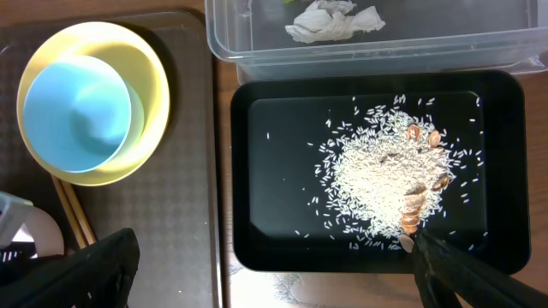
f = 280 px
Point (144, 123) has a depth from the camera of 324 mm.
Point (336, 234) appears at a camera distance of 303 mm.
Point (385, 289) is at a depth of 298 mm.
The z-distance from the camera to point (359, 177) is 300 mm.
From where the picture was taken, point (147, 29) is about 329 mm away.
Taking depth into account, point (385, 289) and point (147, 29) are 402 mm apart.
